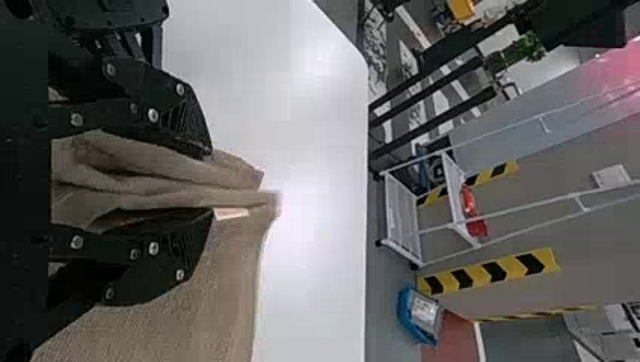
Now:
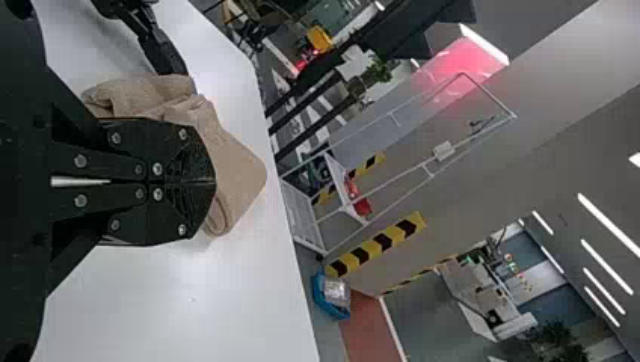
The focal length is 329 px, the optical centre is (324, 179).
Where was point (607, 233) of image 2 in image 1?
out of view
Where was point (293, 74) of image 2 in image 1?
[422, 47]
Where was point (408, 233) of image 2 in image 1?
[531, 271]
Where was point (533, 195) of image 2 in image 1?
out of view
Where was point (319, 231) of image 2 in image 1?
[419, 240]
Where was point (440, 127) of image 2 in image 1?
[611, 143]
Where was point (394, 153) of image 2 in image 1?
[533, 165]
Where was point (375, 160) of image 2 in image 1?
[504, 169]
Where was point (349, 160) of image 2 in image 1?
[472, 161]
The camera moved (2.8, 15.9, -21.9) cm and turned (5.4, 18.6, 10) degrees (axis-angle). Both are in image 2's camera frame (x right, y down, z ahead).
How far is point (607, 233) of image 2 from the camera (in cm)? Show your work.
Same point in image 1: out of view, so can't triangulate
Depth by eye ≈ 543.9 cm
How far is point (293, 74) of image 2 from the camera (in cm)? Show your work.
Same point in image 1: (422, 47)
Lens distortion: small
Without the rotation = (422, 47) rotated by (-5.4, -18.6, -10) degrees = (292, 80)
Shift in y = 80 − 74 = 6 px, too small to triangulate
Depth by eye ≈ 565.2 cm
